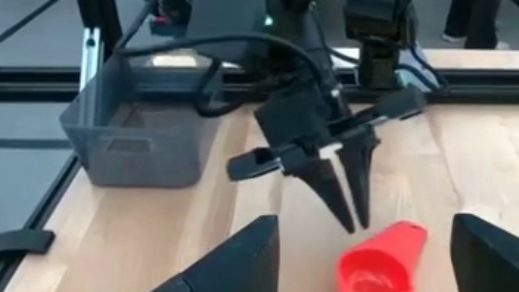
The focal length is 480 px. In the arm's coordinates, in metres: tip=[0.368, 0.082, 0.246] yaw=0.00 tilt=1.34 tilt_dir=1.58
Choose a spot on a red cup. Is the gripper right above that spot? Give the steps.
Red cup: pixel (376, 266)
Where the gripper would land: below the picture
Error right in the picture ≈ 0.030 m
Error up in the picture ≈ 0.194 m
Picture right, in the arm's axes = (cos(yaw), sin(yaw)) = (cos(0.00), sin(0.00)) = (1.000, 0.000)
Picture up, in the arm's axes = (-sin(yaw), cos(yaw)) = (0.000, 1.000)
Move = error right * picture right + error up * picture up = 0.030 * (1.000, 0.000) + 0.194 * (0.000, 1.000) = (0.030, 0.194) m
Target = tip + move = (0.368, 0.082) + (0.030, 0.194) = (0.398, 0.276) m
Distance to move = sqrt(0.030^2 + 0.194^2) = 0.196 m
Lined up (within 0.02 m)? 0.196 >= 0.02, so no
